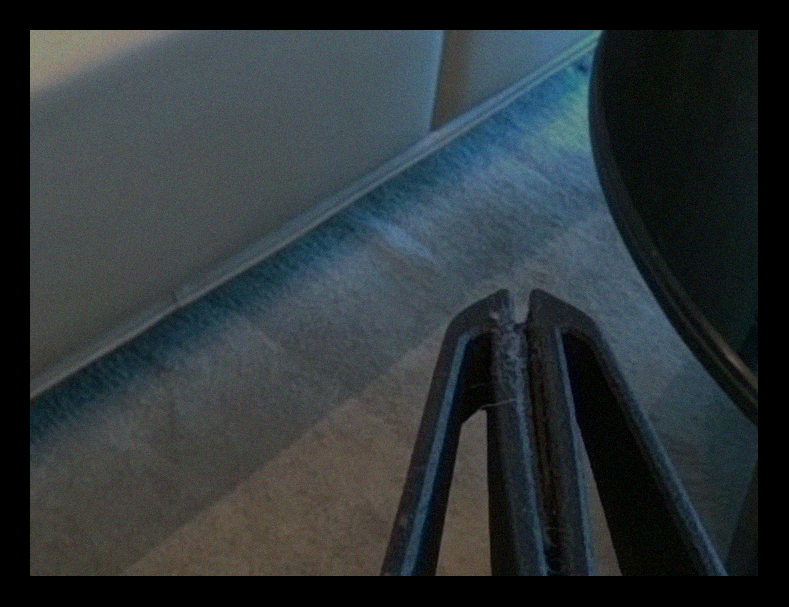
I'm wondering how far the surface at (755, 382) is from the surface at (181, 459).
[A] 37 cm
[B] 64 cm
B
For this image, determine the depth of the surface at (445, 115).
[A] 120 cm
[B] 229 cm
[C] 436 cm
A
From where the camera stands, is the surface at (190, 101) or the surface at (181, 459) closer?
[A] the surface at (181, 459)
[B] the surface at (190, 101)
B
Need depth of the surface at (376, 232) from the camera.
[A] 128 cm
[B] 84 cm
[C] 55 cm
A
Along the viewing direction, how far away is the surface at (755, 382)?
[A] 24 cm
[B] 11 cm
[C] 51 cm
C
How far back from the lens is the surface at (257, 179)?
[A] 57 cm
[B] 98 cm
B
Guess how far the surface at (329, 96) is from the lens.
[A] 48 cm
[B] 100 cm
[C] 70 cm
B
